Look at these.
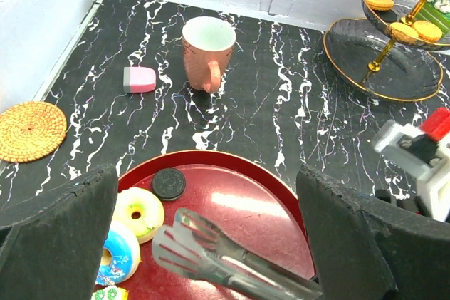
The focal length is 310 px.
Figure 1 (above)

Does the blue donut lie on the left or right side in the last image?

left

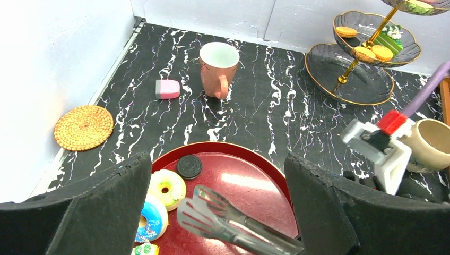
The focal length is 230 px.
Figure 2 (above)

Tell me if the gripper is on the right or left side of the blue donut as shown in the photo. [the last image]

right

